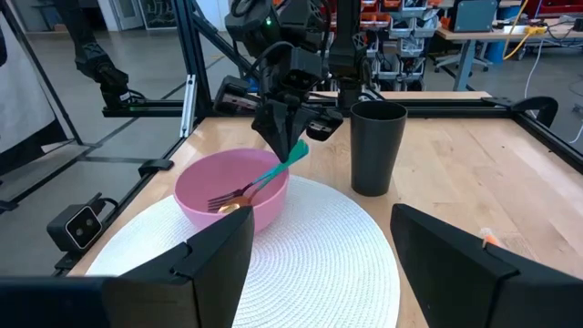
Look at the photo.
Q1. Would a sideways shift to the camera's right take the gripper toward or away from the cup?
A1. toward

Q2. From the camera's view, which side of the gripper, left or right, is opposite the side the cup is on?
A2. left

